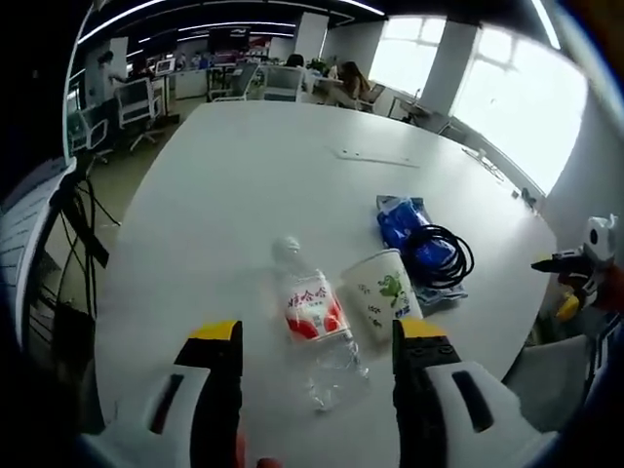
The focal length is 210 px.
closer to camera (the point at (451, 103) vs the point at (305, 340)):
the point at (305, 340)
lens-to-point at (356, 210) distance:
34.5 cm
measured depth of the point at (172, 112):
272.9 cm
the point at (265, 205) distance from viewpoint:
30.9 cm
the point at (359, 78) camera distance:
220.5 cm
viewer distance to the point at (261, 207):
30.5 cm
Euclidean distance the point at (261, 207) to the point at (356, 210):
15.7 cm
